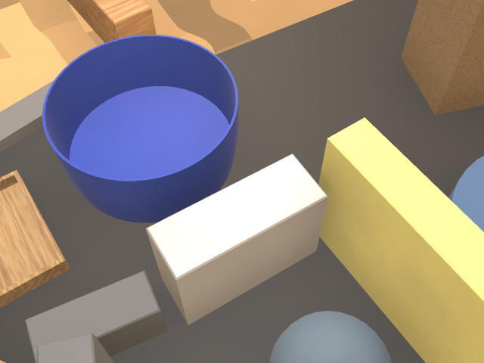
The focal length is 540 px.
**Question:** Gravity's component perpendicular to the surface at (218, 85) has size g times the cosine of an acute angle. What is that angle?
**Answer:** 87 degrees

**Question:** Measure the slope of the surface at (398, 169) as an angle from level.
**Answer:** 0 degrees

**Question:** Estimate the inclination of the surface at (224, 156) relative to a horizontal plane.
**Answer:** 88 degrees

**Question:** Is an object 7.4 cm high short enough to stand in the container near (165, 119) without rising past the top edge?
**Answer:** no

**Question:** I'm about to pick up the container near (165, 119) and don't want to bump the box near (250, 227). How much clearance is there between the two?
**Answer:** 2.7 cm

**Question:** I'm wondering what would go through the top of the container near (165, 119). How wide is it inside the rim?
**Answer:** 11.0 cm

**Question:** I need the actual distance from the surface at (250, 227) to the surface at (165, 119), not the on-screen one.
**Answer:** 13.6 cm

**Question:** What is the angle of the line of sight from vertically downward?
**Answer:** 34 degrees

